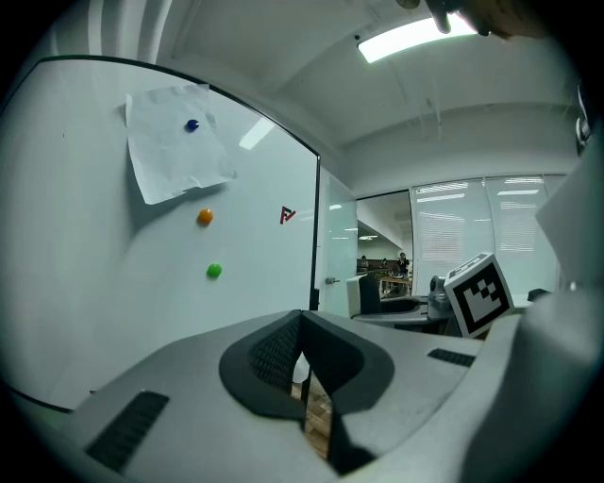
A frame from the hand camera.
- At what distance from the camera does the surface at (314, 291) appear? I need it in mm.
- Around 525mm.
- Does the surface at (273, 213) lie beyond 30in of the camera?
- No.
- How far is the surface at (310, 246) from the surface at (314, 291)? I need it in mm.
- Around 174mm.
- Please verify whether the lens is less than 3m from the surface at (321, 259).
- Yes.
